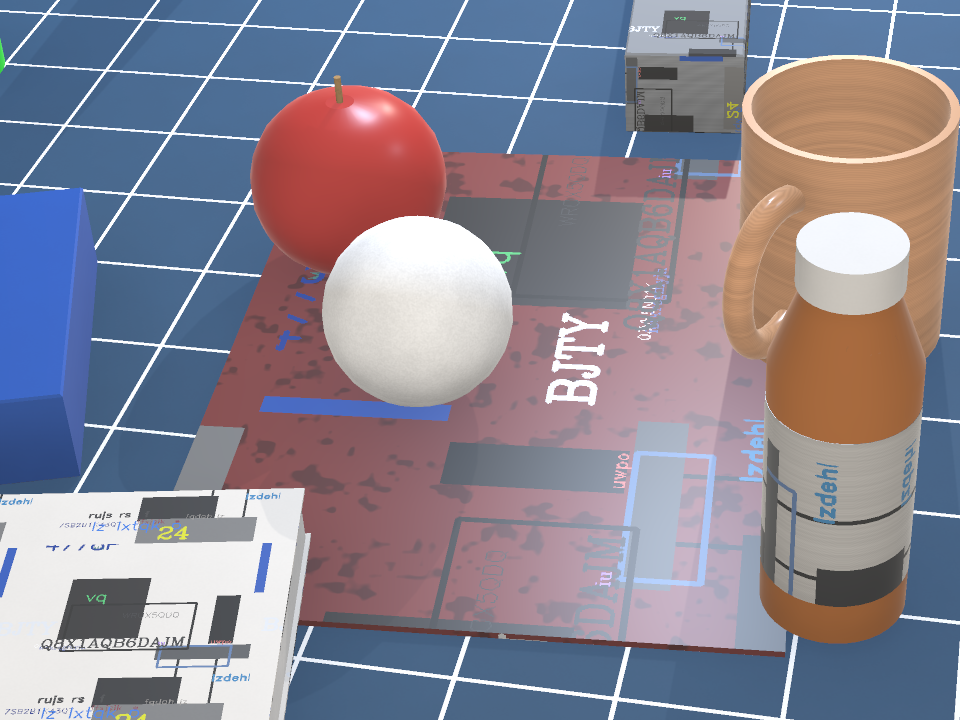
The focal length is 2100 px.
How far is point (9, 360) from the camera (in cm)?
70.1
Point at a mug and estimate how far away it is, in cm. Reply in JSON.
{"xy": [816, 186], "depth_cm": 67.5}
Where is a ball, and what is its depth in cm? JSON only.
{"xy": [417, 311], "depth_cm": 67.9}
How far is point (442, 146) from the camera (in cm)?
86.4
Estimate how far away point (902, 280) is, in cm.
55.7
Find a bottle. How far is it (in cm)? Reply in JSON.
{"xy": [841, 435], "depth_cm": 57.2}
